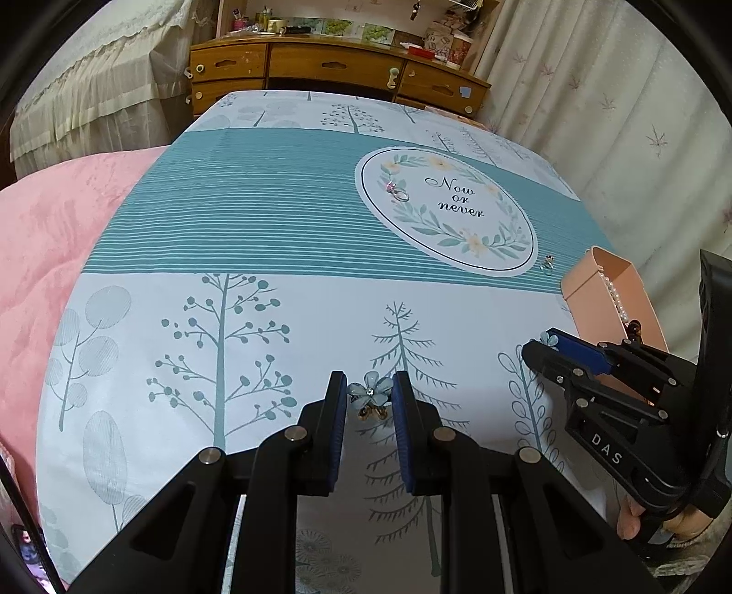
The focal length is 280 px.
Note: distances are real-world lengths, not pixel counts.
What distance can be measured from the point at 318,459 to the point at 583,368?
15.2cm

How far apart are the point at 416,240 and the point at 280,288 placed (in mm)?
109

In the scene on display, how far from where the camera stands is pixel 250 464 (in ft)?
0.230

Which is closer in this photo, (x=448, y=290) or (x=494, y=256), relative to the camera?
(x=448, y=290)

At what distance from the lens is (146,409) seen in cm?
10.8

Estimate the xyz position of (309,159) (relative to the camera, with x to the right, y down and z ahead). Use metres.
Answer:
(-0.054, -0.149, 0.245)

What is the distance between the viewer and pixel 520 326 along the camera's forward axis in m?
0.188

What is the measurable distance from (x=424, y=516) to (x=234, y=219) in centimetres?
22.6

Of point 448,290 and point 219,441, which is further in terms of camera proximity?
point 448,290

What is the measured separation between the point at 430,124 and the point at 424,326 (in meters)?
0.383

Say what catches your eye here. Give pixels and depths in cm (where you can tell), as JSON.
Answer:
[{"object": "printed cloth", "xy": [256, 320], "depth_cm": 14.9}, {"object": "blue flower earring", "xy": [369, 392], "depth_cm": 13.1}, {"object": "pink quilt", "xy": [51, 238]}]

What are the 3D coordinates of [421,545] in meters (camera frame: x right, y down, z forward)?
(0.029, 0.118, 0.102)

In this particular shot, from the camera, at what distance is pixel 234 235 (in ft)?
0.583

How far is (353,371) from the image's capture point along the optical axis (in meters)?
0.146

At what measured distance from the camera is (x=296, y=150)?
0.825 feet

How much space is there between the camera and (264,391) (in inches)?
5.14

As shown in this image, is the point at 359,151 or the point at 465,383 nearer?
the point at 465,383

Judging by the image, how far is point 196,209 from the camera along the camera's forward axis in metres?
0.185
